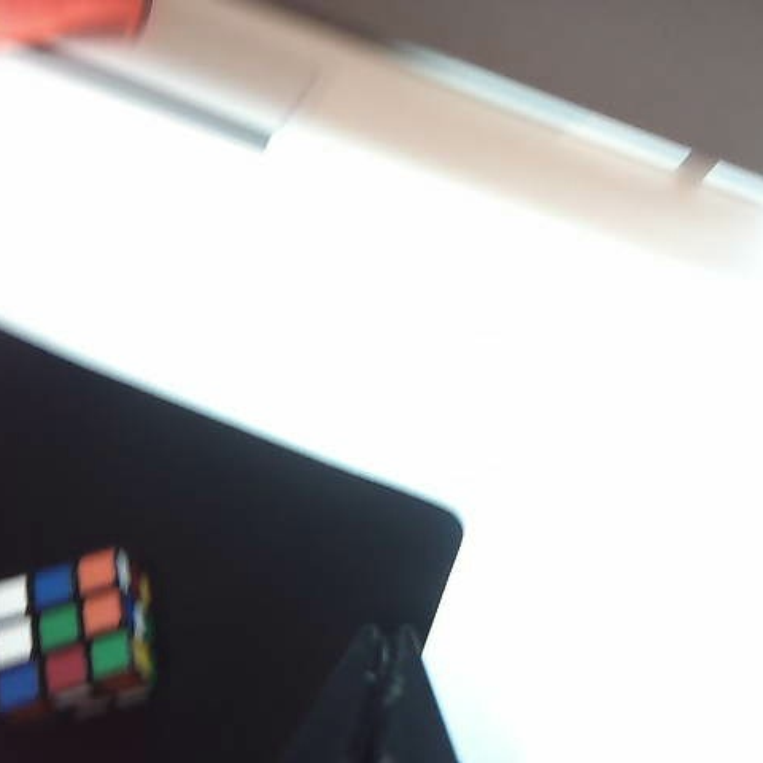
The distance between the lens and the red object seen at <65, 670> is 12.5 inches.
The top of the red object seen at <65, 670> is 2.4 inches above the table.
